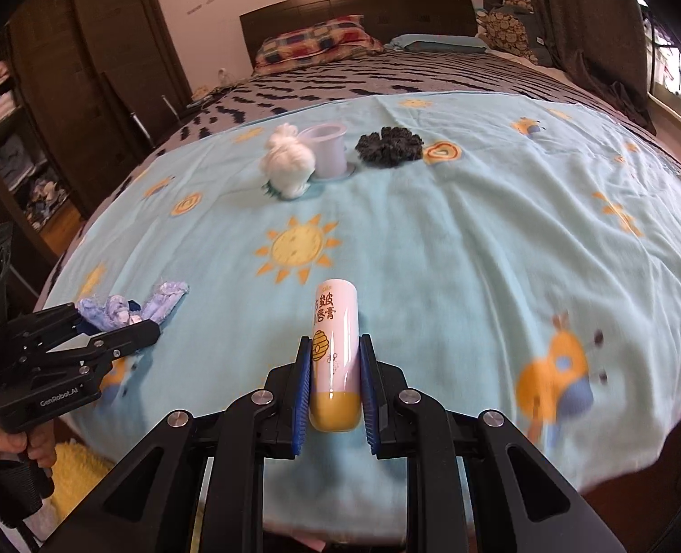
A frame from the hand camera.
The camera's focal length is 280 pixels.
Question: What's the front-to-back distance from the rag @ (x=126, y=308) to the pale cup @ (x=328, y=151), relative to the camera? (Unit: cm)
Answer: 7.1 centimetres

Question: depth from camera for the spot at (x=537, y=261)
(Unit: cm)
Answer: 12.9 centimetres

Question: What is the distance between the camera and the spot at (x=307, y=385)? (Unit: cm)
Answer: 9.2 centimetres

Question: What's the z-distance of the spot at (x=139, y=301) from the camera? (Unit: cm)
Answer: 19.1 centimetres

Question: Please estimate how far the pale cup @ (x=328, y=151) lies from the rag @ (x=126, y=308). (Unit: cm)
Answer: 20.8 centimetres

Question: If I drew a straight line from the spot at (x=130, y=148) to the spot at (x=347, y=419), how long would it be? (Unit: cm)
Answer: 166.1 centimetres

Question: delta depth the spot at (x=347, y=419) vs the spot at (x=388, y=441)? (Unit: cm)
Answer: 2.9 centimetres

